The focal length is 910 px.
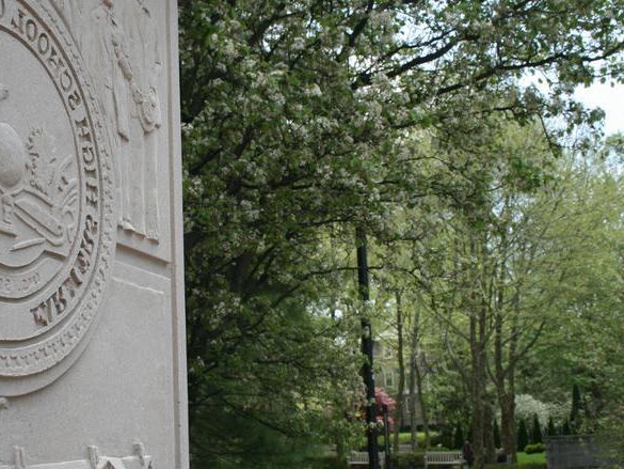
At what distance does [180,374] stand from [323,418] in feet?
24.8

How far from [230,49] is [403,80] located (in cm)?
380

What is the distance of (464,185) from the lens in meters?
11.8

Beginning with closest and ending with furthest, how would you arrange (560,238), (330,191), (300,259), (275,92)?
(275,92), (330,191), (300,259), (560,238)

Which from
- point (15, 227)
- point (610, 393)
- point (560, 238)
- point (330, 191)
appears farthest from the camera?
point (560, 238)

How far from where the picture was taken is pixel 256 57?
30.0 feet

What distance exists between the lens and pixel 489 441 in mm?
31775

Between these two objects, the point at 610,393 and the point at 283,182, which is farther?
the point at 610,393

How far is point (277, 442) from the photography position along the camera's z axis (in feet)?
47.0

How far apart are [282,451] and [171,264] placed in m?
9.32

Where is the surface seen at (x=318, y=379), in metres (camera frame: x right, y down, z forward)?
(0.09, 2.02, 12.64)

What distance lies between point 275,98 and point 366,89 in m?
1.83

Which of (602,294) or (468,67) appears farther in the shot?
(602,294)

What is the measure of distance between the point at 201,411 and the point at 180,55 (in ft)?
19.3

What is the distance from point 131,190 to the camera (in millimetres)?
5255

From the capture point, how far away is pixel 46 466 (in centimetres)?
401

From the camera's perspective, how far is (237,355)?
1135cm

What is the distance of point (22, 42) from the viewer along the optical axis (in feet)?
14.0

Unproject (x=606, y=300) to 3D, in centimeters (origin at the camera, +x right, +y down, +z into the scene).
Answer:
(946, 213, 2964)

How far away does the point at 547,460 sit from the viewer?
3124cm

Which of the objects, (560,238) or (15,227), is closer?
(15,227)

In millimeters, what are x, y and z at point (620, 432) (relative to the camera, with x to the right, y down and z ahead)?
(5883, 3770, 17612)

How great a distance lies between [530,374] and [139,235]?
40.3 m
